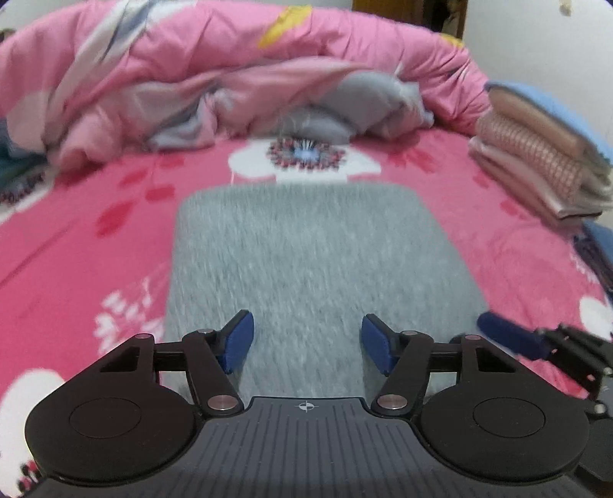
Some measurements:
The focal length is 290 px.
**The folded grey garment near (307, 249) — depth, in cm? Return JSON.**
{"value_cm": 21.2}

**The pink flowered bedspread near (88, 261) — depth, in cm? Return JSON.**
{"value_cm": 24.2}

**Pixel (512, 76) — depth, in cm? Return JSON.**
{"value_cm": 114.3}

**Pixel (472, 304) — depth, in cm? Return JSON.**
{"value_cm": 18.2}

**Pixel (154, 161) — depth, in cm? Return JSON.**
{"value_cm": 41.8}

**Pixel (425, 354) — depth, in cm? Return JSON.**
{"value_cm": 8.4}

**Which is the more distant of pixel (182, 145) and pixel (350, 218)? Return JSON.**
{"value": "pixel (182, 145)"}

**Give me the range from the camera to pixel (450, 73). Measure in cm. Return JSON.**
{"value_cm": 60.6}

